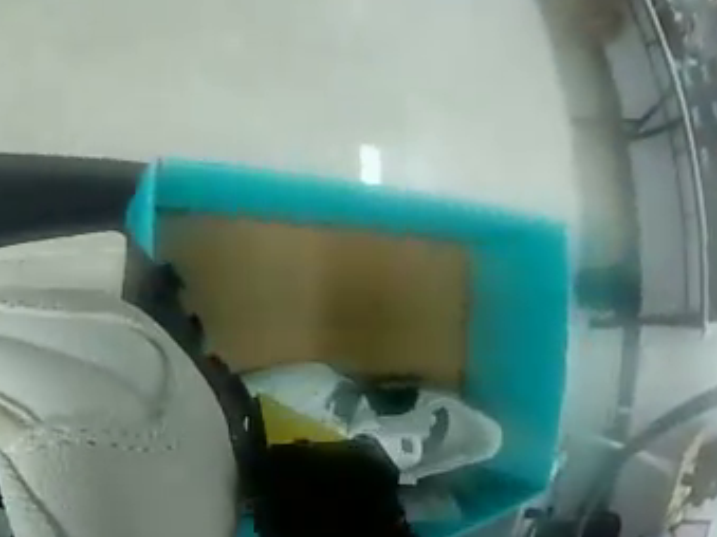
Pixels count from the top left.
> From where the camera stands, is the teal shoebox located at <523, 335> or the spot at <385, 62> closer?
The teal shoebox located at <523, 335>
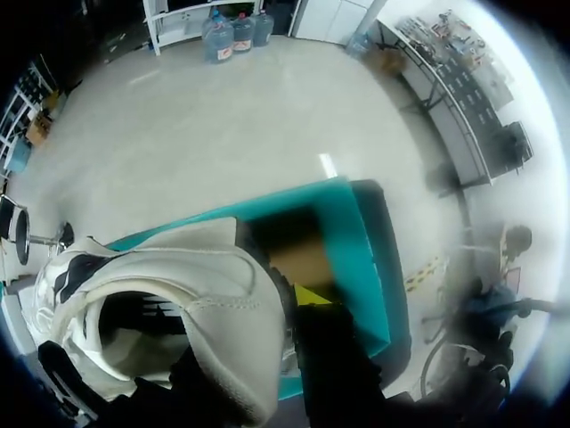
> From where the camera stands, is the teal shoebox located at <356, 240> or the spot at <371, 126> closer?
The teal shoebox located at <356, 240>
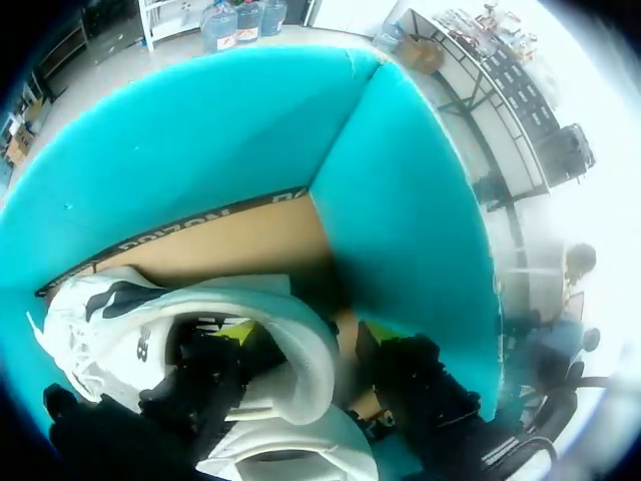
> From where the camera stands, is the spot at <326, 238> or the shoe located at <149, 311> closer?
The shoe located at <149, 311>
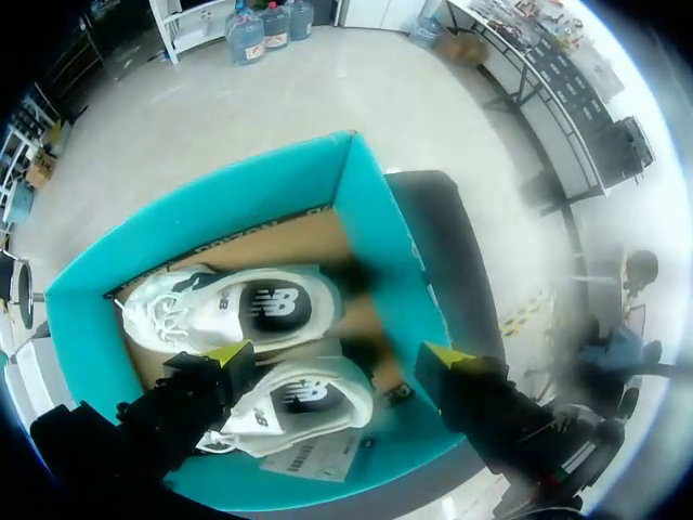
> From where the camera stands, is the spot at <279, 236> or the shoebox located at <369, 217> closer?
The shoebox located at <369, 217>
